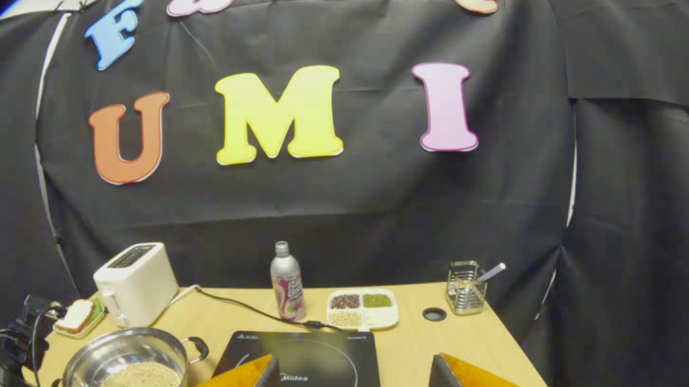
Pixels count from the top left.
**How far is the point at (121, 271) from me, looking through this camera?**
approx. 0.537 m

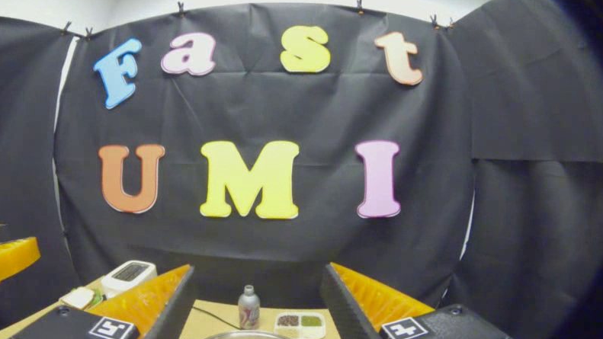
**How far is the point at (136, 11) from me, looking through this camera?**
approx. 0.947 m

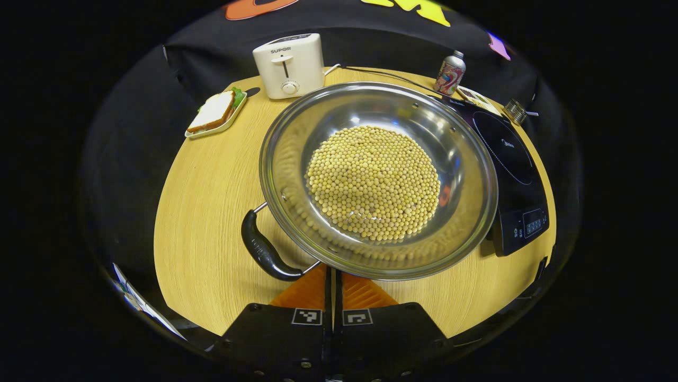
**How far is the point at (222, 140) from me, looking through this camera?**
approx. 0.257 m

